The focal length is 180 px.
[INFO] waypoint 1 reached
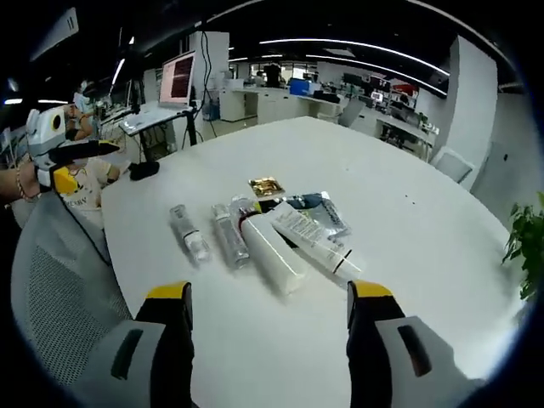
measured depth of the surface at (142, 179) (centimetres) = 42.0
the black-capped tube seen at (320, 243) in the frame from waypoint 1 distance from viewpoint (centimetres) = 25.1
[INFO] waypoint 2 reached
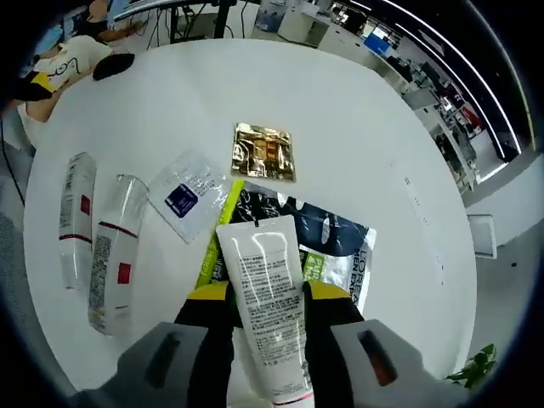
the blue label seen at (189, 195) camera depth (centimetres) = 14.0
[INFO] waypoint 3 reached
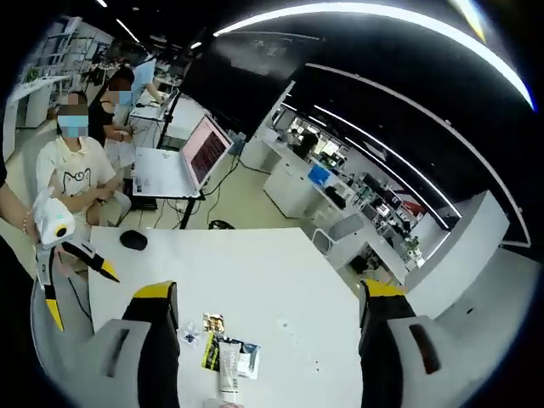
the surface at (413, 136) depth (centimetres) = 258.1
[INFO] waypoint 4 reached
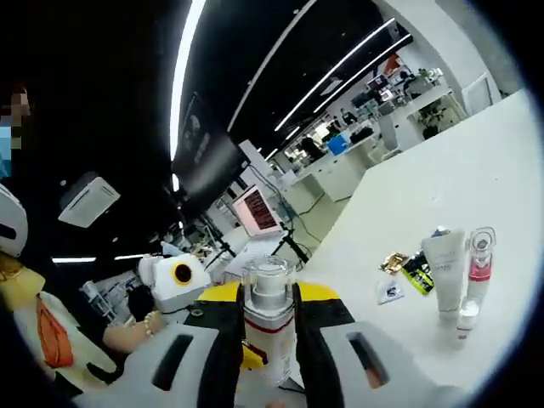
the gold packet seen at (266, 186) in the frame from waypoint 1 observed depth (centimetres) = 40.6
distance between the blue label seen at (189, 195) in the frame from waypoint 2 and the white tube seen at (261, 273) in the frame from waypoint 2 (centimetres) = 8.5
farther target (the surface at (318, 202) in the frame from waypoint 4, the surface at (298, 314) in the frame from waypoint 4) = surface at (318, 202) in the frame from waypoint 4
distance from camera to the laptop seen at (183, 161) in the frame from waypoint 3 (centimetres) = 76.5
